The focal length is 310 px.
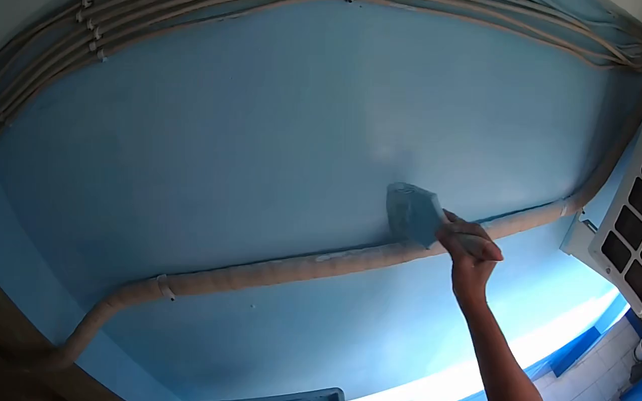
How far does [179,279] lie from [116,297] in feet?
0.464

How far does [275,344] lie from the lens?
73.2 cm

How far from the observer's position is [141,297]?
0.477 meters

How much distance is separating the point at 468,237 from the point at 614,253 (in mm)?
437

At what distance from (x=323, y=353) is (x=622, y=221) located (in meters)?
0.844

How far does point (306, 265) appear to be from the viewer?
520 mm

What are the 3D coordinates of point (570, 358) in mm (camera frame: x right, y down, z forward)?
(2335, 1426, 1907)

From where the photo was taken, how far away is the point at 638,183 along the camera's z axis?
1.254 feet

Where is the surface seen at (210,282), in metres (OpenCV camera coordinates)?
(-0.190, 0.133, 0.490)

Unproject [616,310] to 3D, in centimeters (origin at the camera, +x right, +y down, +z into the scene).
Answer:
(238.4, 81.0, 151.3)

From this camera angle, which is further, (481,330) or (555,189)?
(555,189)

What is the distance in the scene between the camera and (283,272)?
1.693 ft

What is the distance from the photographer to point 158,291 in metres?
0.485

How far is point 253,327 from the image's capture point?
68.7cm

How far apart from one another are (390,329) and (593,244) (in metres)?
0.587

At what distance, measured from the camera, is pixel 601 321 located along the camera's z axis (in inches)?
63.46

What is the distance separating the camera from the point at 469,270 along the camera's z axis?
1.296 ft

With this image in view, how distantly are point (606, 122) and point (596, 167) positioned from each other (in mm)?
127

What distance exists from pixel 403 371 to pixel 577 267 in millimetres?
822
